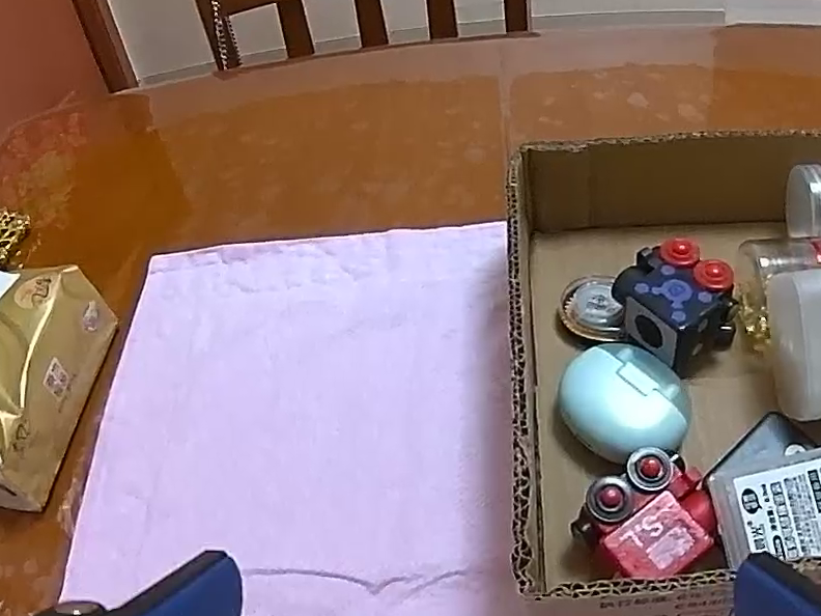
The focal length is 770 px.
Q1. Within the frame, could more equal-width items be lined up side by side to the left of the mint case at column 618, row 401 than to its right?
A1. Yes.

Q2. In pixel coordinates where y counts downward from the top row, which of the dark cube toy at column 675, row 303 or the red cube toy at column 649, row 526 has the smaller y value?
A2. The dark cube toy.

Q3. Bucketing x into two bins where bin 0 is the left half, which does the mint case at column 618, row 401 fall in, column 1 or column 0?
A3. Column 1.

